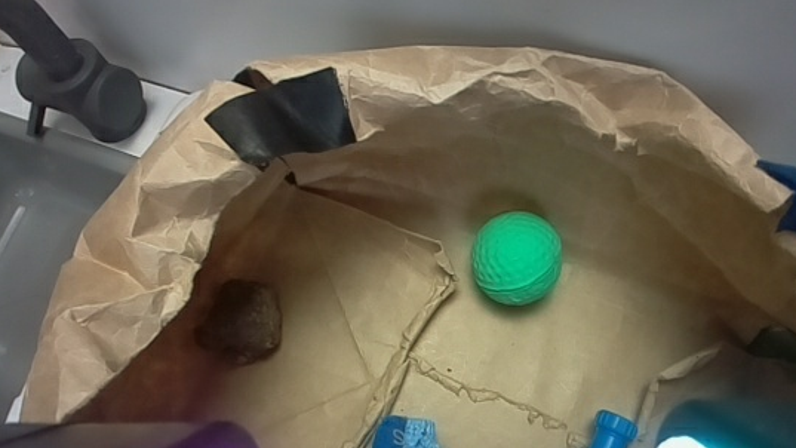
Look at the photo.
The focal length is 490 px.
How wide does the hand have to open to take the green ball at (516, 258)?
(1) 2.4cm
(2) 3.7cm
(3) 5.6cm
(2) 3.7cm
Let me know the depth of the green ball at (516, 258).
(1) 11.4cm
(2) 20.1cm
(2) 20.1cm
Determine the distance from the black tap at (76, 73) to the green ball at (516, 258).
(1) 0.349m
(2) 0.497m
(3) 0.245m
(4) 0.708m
(3) 0.245m
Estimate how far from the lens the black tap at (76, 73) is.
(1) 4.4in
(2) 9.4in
(2) 9.4in
